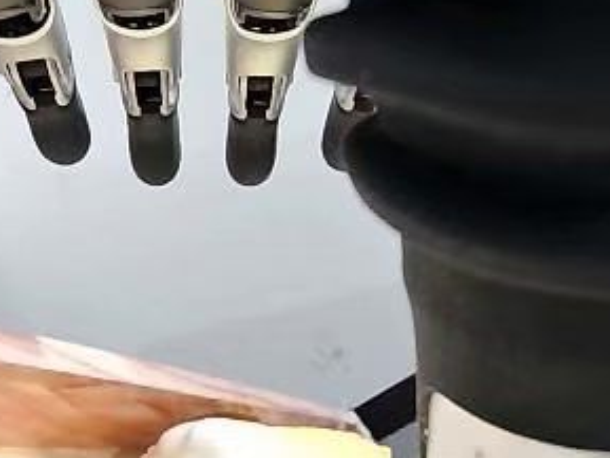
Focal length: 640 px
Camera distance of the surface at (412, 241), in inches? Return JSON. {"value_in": 2.9}
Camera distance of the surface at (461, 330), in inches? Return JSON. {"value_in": 3.0}
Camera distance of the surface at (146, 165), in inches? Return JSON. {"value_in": 7.9}
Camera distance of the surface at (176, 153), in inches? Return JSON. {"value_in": 8.0}
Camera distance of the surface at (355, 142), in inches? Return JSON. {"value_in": 3.1}
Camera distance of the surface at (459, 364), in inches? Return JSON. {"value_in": 3.0}
